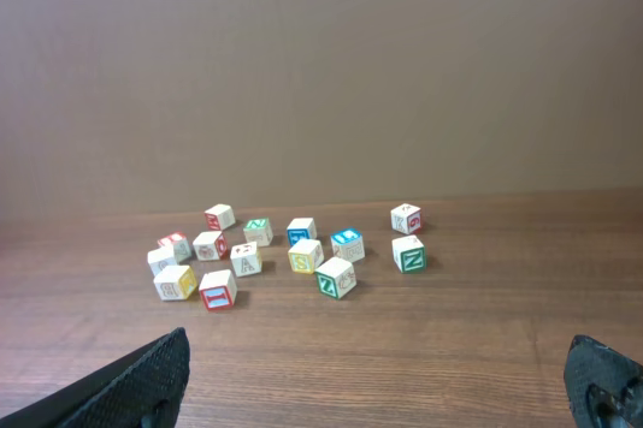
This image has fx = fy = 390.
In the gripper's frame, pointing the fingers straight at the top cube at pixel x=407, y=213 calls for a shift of 37 millimeters to the right and 149 millimeters down.
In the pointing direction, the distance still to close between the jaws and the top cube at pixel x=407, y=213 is 403 millimeters.
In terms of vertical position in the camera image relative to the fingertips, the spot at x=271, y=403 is further down.
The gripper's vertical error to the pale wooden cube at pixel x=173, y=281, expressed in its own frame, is 185 millimeters down.
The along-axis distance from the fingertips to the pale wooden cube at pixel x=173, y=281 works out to 293 millimeters.
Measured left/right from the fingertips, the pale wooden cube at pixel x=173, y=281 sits 233 millimeters to the left.
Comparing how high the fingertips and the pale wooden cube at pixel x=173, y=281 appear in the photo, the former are lower.
